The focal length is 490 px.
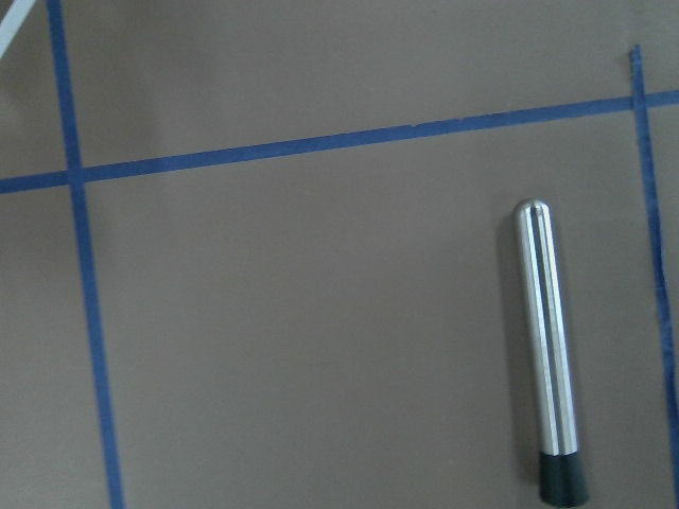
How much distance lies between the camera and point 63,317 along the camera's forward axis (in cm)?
33.8

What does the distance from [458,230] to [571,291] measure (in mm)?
93

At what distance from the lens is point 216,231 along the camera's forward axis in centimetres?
34.3

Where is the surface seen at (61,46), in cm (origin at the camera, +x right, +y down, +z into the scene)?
(-19.0, -14.4, 33.4)

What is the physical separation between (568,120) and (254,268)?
0.815ft

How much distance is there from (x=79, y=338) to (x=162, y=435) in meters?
0.088

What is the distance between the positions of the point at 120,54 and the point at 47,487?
303mm

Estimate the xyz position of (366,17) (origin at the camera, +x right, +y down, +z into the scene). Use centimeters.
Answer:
(1.9, -16.8, 34.6)

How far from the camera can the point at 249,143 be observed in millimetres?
343

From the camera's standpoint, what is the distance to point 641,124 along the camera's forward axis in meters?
0.358

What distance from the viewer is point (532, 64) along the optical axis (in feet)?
1.157

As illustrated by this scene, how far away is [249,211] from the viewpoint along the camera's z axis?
344mm

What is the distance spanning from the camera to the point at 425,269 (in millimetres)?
351

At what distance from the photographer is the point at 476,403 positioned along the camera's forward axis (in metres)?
0.355

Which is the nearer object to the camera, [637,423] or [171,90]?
[171,90]

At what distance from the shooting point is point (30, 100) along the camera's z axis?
0.334 meters

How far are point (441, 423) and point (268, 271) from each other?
16.4cm

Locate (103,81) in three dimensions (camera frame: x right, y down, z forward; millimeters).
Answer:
(-162, -121, 337)

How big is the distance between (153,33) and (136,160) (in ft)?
0.289
